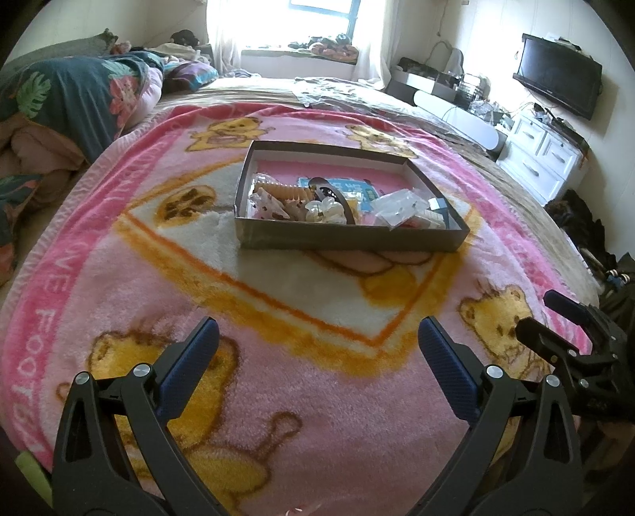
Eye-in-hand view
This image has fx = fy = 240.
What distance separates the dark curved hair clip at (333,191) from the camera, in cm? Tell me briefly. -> 30.9 centimeters from the camera.
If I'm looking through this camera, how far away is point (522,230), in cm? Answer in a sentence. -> The camera is 41.5 centimeters from point (522,230).
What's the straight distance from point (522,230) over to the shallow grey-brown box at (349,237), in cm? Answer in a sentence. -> The distance is about 46.7 centimeters.
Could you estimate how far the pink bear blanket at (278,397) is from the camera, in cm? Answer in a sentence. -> The pink bear blanket at (278,397) sits about 14.9 centimeters away.
